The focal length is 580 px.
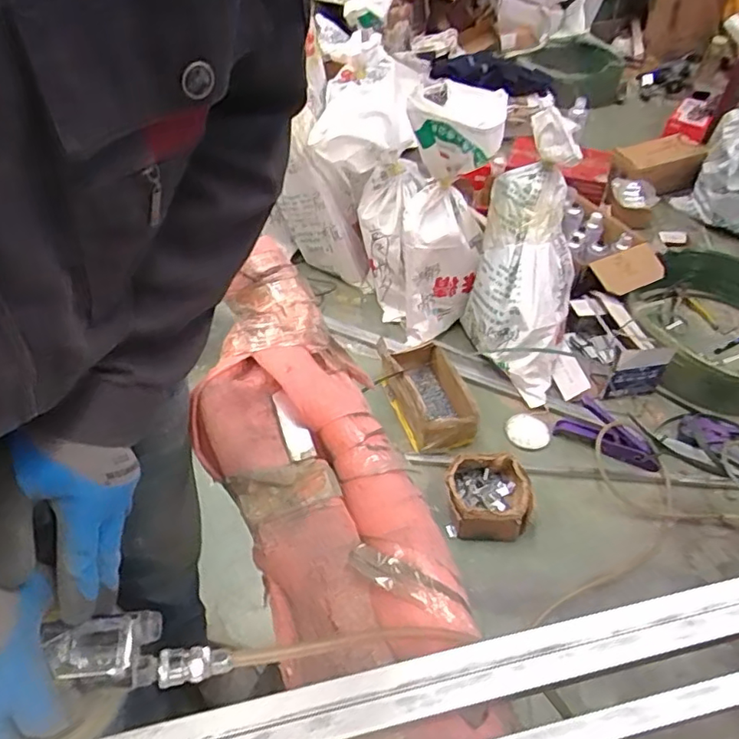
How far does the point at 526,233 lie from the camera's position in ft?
4.934

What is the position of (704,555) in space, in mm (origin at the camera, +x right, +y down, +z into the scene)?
(720, 400, 1255)

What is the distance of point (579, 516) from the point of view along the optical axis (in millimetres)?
1320

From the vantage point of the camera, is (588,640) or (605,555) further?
(605,555)

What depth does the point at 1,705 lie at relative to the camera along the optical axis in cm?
36.5

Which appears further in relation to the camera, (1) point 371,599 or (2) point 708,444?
(2) point 708,444

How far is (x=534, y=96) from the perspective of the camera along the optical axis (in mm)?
2440

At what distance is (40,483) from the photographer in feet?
1.240

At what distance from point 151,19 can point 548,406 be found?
56.96 inches

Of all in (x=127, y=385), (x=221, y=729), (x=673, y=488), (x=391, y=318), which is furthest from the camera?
(x=391, y=318)

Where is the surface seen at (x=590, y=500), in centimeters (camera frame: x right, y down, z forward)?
(50.4, 30.0, 133.1)

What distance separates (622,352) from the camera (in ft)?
5.189

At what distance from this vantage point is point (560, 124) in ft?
4.545

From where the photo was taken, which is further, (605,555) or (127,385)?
(605,555)

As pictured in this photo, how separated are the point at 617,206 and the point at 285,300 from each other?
68.11 inches

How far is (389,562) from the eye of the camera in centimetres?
55.3

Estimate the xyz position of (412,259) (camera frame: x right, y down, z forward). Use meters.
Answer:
(0.120, -0.306, 1.623)

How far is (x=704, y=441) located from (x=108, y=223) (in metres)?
1.493

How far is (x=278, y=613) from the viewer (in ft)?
1.803

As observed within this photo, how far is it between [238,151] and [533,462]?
124.0 cm

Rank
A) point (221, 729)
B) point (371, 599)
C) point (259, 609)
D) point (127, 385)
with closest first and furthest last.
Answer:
point (127, 385) → point (221, 729) → point (371, 599) → point (259, 609)

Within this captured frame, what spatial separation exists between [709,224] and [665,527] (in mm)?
1324

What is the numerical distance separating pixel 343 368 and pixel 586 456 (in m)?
0.906
